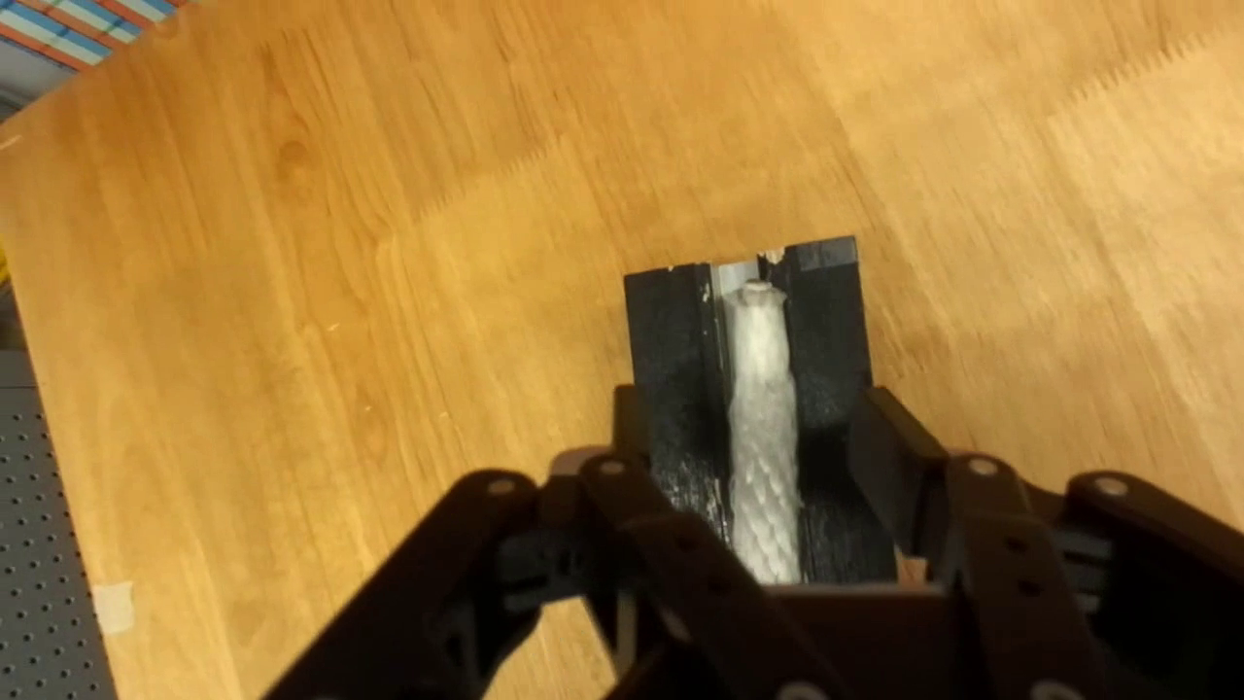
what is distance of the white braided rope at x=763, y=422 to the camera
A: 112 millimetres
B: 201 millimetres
B: 201 millimetres
